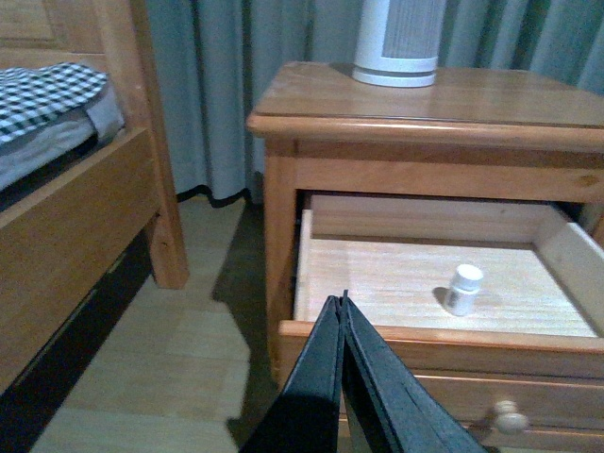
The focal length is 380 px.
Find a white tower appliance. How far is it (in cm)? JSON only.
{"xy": [399, 32], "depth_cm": 51.7}
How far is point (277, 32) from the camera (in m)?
0.890
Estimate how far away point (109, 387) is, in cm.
64.0
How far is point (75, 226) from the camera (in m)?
0.492
